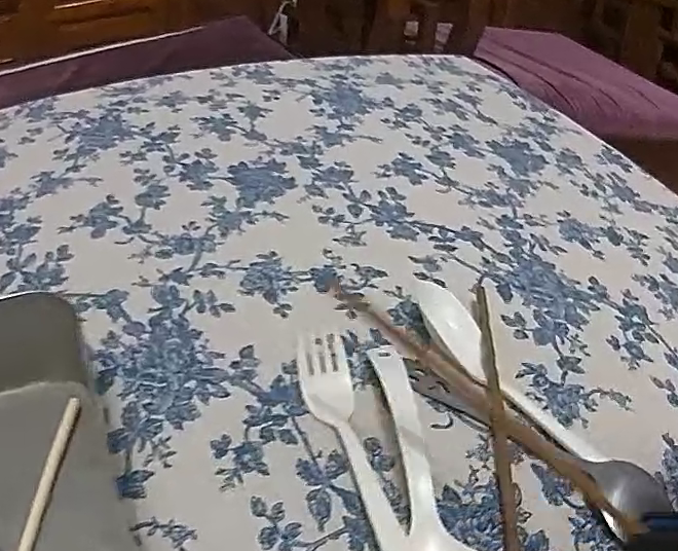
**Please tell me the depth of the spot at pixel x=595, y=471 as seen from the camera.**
Looks like 0.255 m.

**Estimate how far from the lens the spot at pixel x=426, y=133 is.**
About 0.558 m.

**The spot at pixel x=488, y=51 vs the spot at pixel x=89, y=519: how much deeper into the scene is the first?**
About 0.931 m further away.

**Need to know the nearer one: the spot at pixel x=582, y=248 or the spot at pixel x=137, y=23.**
The spot at pixel x=582, y=248 sits closer.

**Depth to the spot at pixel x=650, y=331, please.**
Depth: 0.358 m.

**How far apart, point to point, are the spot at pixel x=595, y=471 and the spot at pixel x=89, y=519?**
I'd say 0.219 m.

